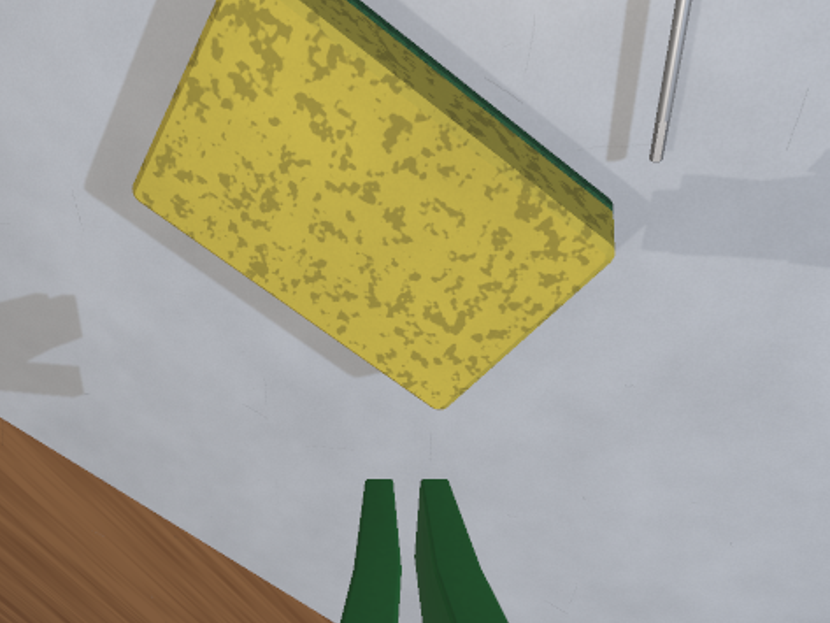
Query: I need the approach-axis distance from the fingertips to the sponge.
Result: 9.5 cm
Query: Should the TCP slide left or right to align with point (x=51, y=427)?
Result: left
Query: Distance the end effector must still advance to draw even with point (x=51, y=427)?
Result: 17.9 cm
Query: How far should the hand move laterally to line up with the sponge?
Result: left: 0.3 cm
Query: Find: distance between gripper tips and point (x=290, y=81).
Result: 11.0 cm
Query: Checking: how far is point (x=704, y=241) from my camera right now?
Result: 19.4 cm
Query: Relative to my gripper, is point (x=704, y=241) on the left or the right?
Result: right
